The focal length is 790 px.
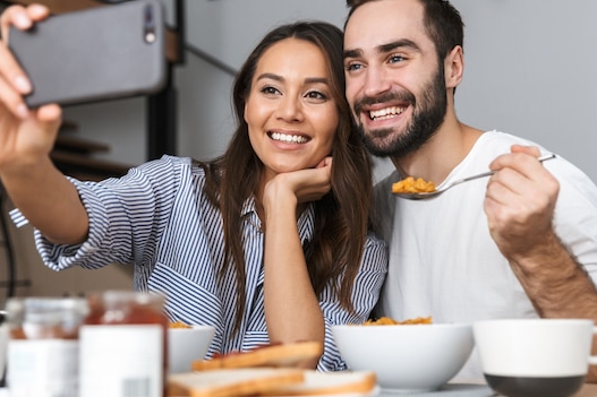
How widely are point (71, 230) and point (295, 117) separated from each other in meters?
0.62

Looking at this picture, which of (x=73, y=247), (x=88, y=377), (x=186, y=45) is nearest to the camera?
(x=88, y=377)

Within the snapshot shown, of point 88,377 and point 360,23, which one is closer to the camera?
point 88,377

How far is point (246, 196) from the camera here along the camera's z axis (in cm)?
169

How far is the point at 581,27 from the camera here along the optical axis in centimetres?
362

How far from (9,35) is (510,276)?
111 centimetres

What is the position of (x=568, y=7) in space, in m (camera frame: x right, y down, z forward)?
(1.26, -0.90, 3.67)

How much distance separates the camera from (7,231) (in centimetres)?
450

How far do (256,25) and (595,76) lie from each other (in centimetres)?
190

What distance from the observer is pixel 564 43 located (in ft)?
12.0

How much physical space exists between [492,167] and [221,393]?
24.5 inches

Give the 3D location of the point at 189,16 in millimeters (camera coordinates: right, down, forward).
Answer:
(-659, -1106, 4770)

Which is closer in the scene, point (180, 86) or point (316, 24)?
point (316, 24)

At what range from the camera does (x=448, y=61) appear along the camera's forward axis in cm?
187

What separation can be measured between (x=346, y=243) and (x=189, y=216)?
12.9 inches

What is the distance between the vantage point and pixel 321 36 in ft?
5.76

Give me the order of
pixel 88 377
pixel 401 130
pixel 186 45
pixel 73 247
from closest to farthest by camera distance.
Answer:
1. pixel 88 377
2. pixel 73 247
3. pixel 401 130
4. pixel 186 45

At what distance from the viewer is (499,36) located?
12.6 ft

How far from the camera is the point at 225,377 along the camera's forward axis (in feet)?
2.48

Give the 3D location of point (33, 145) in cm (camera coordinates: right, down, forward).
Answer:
(-30, -6, 90)

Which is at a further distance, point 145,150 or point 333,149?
point 145,150

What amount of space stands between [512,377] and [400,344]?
0.13 m

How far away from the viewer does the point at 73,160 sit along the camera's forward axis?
4.30m
